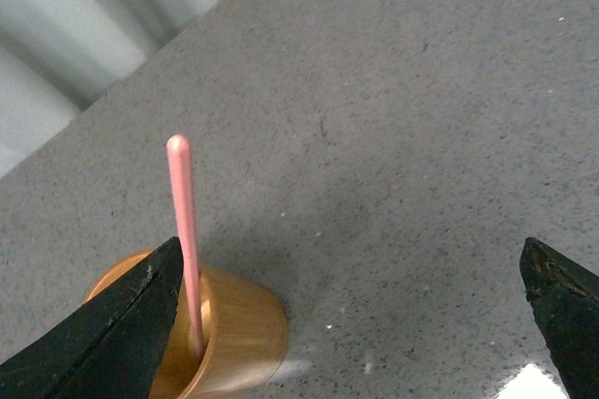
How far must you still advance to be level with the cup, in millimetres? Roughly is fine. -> 48
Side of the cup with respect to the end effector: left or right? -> left
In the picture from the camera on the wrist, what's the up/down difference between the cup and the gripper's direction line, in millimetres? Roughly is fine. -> down by 131
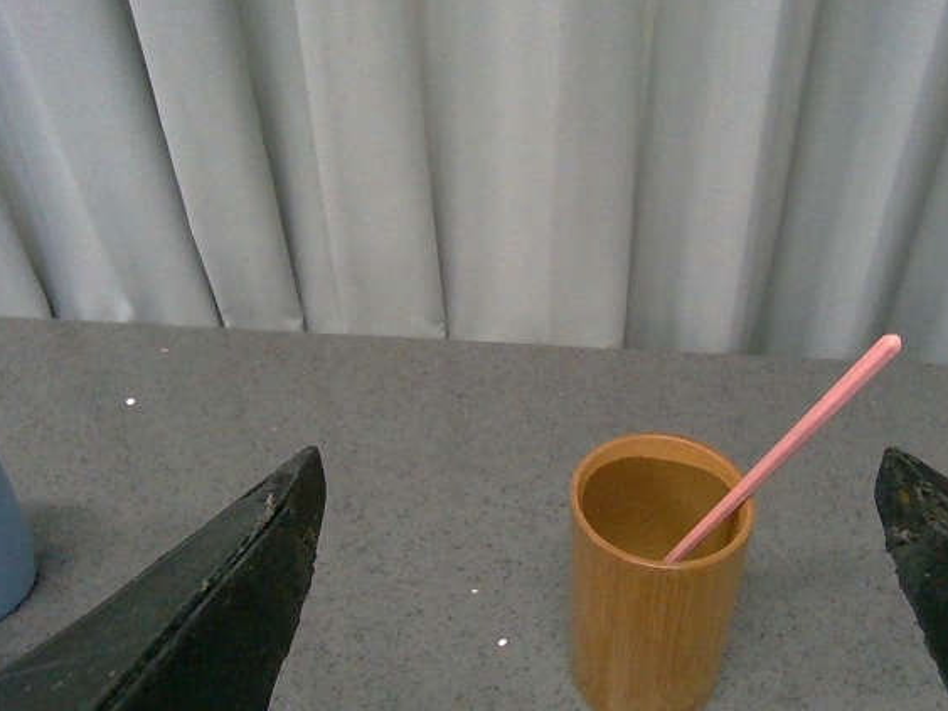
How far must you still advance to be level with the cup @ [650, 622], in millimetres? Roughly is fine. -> 112
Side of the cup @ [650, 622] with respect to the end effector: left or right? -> right
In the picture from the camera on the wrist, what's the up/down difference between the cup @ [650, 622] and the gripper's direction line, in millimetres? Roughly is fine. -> down by 196
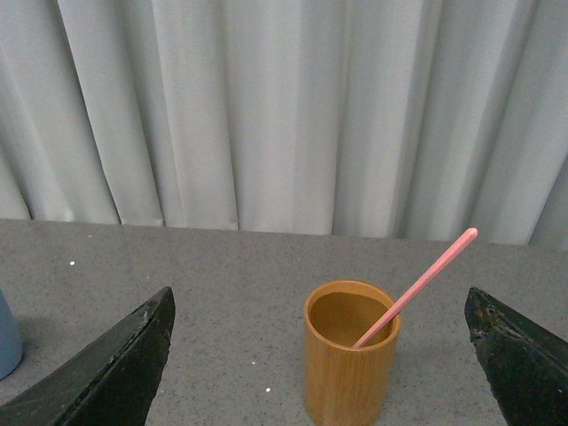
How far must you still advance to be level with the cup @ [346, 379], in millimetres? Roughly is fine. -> 112
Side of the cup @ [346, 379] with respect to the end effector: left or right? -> right
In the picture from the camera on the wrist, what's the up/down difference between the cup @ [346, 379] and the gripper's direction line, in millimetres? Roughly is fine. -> down by 196
